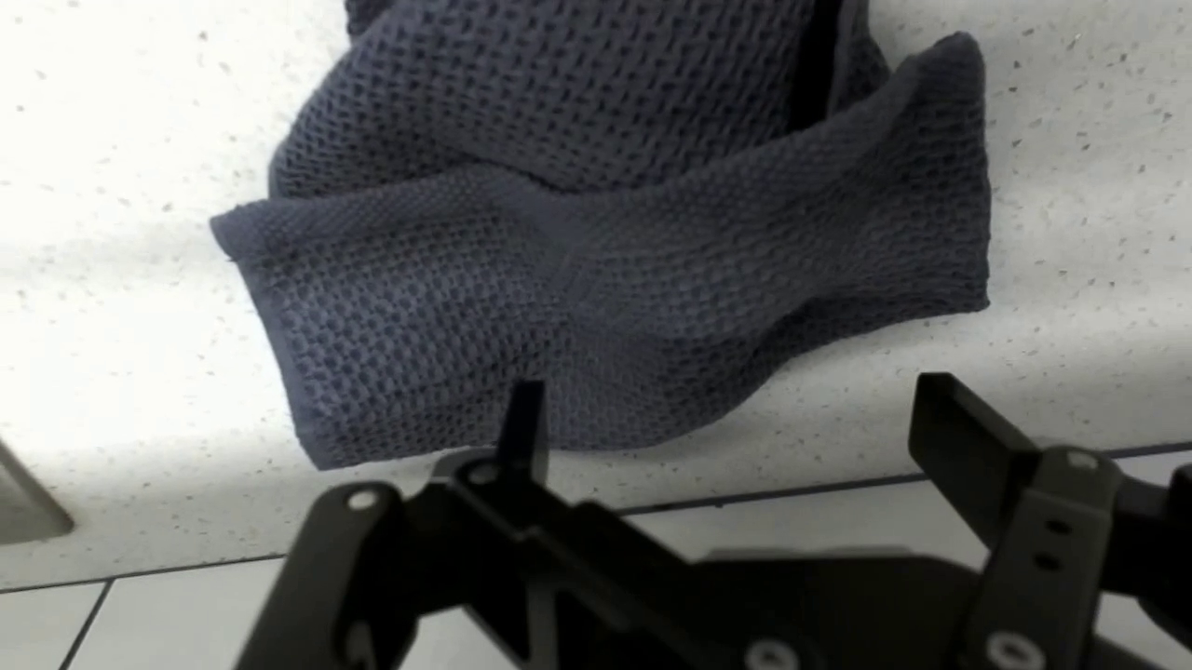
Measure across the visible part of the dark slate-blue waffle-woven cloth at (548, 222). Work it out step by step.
Real size: about 22.1 cm
Edges: (219, 241), (990, 197)
Apparent size = sqrt((990 - 219)^2 + (241 - 197)^2) = 772 px
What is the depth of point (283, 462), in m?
0.279
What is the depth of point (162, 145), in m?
0.194
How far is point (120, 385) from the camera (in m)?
0.248
